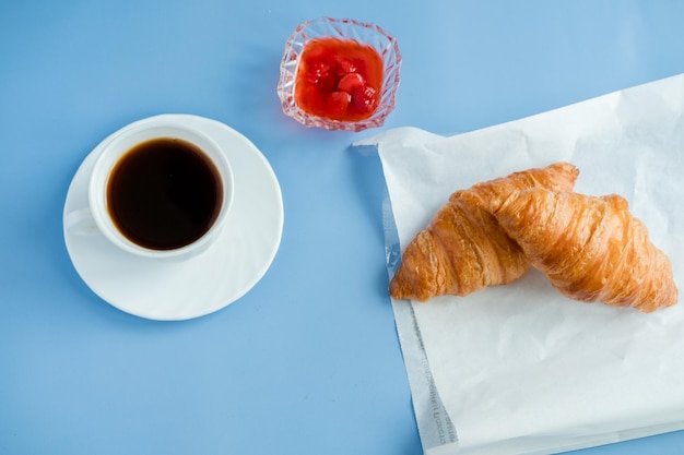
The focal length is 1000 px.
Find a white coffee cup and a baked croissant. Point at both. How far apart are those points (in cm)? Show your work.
White coffee cup: at (122, 151), depth ~ 61.2 cm
Baked croissant: at (472, 239), depth ~ 64.9 cm
Offset across the image ~ 22.5 cm
Depth offset = 64.9 - 61.2 = 3.7 cm
Total distance = sqrt(offset across the image**2 + depth offset**2) = sqrt(22.5**2 + 3.7**2) = 22.8 cm
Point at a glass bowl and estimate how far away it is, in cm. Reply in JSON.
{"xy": [340, 34], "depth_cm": 69.7}
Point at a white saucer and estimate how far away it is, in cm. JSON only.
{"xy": [196, 272], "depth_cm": 64.4}
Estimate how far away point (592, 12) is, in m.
0.73
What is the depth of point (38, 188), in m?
0.67
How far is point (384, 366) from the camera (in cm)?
67.5
